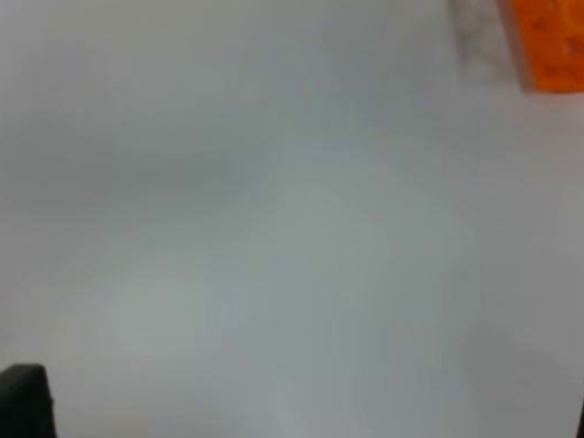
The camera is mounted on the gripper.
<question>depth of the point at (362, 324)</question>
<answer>35.8 cm</answer>
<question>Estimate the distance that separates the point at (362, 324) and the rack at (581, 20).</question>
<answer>20.8 cm</answer>
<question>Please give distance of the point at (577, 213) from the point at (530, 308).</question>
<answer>6.7 cm</answer>
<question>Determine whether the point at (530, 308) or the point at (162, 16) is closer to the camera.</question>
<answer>the point at (530, 308)</answer>
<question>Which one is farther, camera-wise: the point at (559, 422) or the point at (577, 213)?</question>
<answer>the point at (577, 213)</answer>
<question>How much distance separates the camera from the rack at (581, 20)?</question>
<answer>38.8 cm</answer>
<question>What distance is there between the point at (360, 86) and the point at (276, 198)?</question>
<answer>9.3 cm</answer>
